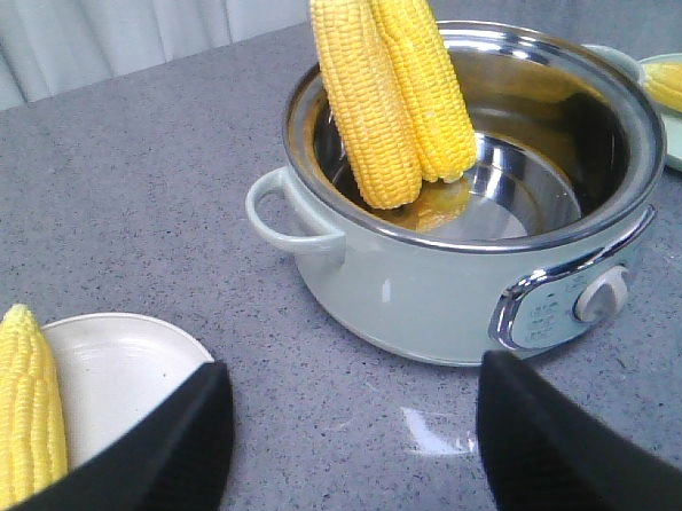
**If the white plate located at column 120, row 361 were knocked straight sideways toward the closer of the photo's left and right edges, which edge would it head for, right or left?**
left

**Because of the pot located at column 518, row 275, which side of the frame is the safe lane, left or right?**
left

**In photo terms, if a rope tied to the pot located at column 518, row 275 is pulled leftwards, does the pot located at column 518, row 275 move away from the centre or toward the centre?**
toward the centre

